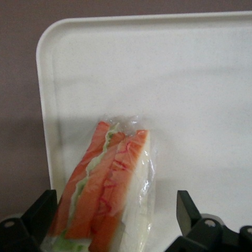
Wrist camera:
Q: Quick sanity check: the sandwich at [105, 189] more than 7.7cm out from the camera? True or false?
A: true
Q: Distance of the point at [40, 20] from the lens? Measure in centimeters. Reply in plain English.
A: The point at [40, 20] sits about 20cm away.
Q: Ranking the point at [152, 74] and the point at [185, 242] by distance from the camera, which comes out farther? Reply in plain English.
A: The point at [152, 74] is further.
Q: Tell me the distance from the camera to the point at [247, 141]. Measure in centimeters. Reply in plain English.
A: I'd estimate 21cm.
